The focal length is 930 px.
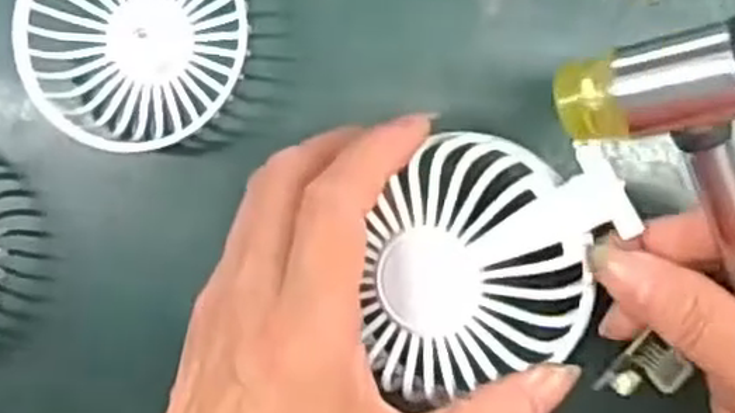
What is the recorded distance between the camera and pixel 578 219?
28.5 cm

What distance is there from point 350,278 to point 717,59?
11.3 cm

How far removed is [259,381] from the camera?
0.263 metres

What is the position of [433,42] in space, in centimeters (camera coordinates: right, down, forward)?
(2.6, -6.5, 36.8)

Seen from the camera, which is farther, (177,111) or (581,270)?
(177,111)

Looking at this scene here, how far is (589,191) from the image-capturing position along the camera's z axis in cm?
28.6

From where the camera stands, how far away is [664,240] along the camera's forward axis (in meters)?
0.287

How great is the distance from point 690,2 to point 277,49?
0.160 metres

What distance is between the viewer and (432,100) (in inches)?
14.54

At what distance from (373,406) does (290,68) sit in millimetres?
156

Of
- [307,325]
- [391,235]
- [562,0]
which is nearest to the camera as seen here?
[307,325]

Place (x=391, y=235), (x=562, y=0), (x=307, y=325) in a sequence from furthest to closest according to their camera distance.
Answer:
1. (x=562, y=0)
2. (x=391, y=235)
3. (x=307, y=325)

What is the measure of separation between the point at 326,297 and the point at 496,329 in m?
0.056

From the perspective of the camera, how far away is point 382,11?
370mm

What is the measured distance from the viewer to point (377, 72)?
0.371 metres

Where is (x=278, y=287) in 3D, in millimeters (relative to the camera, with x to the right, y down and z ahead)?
(-26, 23, 271)

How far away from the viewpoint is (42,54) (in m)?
0.356

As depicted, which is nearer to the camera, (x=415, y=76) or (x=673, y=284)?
(x=673, y=284)

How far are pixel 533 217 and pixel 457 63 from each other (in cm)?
10.1

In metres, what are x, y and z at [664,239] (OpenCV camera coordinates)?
(0.089, 0.010, 0.287)

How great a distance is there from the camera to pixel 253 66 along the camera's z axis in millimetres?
372

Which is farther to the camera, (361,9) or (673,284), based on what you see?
(361,9)
